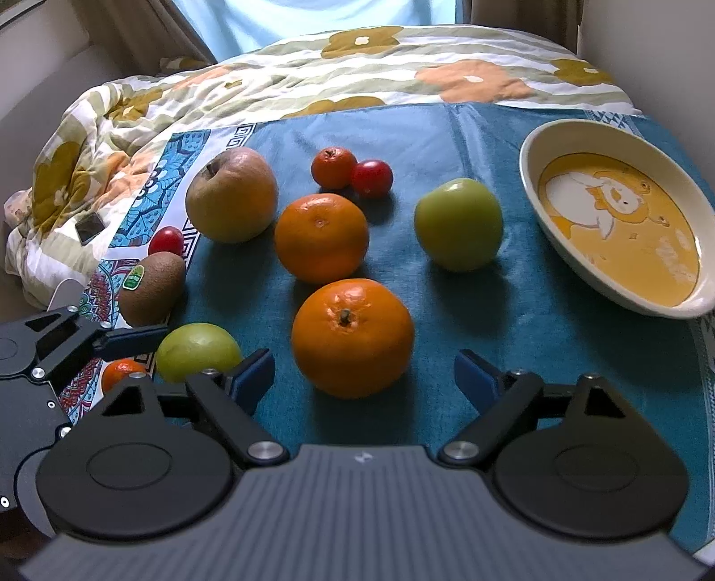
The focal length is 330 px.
[INFO] pixel <343, 262> depth (from camera): 19.2 centimetres.
[INFO] pixel <615, 107> observed depth: 54.8 centimetres.
[INFO] pixel <151, 64> depth estimate: 118.6 centimetres.
[INFO] pixel <363, 356> range from camera: 14.3 centimetres.
